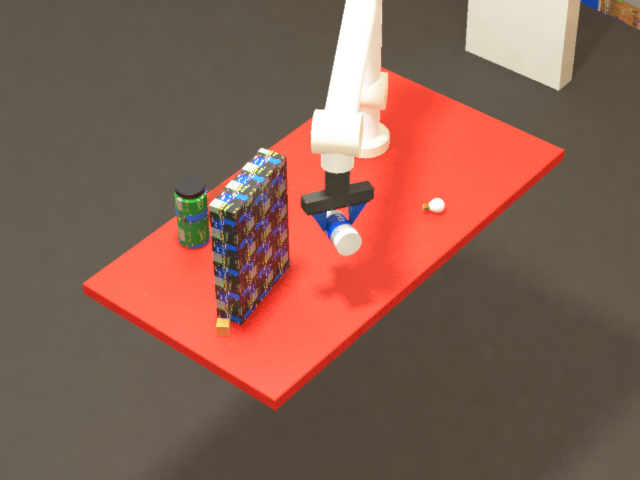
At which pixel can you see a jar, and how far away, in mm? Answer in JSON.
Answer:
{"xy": [192, 212], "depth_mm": 3257}

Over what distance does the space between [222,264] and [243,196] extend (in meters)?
0.152

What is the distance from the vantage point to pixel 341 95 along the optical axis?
3.037 m

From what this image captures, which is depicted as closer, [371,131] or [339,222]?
[339,222]

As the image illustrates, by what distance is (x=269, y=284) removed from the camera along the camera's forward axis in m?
3.215

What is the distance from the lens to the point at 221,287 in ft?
10.207

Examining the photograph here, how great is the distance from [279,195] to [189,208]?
0.228 metres

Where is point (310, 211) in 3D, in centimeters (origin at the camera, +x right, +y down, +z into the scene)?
(-1.8, -5.5, 307.3)

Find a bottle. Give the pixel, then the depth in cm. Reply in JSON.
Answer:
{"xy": [342, 233], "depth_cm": 308.1}

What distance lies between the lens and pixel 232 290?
10.172ft

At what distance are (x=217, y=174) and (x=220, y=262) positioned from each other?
185.7cm

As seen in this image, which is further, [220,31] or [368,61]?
[220,31]

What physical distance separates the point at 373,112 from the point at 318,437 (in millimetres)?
982

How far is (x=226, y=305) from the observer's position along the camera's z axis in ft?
10.292

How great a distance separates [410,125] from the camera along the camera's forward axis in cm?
364.9

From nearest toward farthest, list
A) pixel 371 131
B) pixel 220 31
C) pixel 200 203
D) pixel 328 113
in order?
pixel 328 113
pixel 200 203
pixel 371 131
pixel 220 31

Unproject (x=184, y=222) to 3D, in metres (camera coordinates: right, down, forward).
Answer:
(-0.280, -0.036, 3.278)

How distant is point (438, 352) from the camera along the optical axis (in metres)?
4.304

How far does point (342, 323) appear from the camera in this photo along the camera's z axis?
315.3 centimetres
